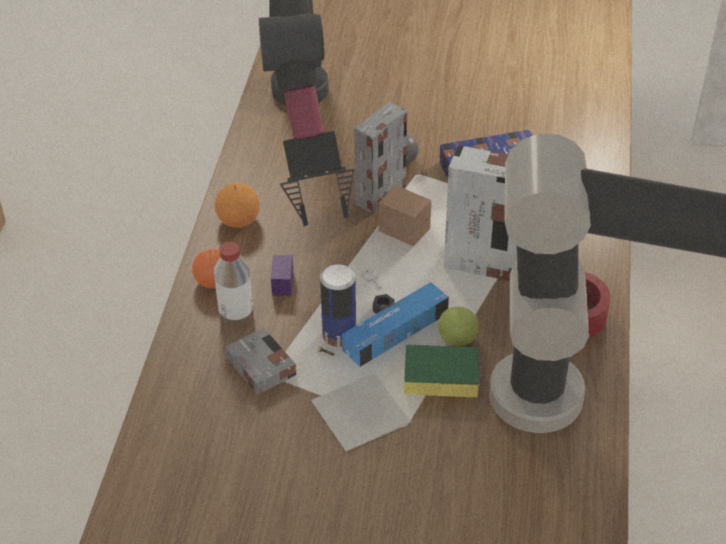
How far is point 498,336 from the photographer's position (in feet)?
6.641

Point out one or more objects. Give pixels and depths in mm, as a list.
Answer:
- can (337, 303): 1936 mm
- sponge (442, 371): 1927 mm

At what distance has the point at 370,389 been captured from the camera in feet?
6.381

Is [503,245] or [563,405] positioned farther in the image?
[503,245]

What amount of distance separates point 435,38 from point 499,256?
0.692 m

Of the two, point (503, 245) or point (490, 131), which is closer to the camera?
point (503, 245)

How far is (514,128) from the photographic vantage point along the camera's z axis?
2397mm

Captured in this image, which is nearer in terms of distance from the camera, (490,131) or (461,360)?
(461,360)

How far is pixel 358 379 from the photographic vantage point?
1962 millimetres

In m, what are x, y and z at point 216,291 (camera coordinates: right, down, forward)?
(-0.227, 0.030, 2.013)

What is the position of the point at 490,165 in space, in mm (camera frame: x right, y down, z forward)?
(195, -162, 1986)

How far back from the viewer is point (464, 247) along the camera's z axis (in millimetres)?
2089

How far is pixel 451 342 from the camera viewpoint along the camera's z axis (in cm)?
198.5

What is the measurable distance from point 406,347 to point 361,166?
0.367 m

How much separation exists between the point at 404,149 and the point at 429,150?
14.4 centimetres

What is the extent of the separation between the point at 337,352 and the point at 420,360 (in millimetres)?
138

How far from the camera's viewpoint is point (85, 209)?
3591mm

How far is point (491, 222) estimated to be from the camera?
6.677ft
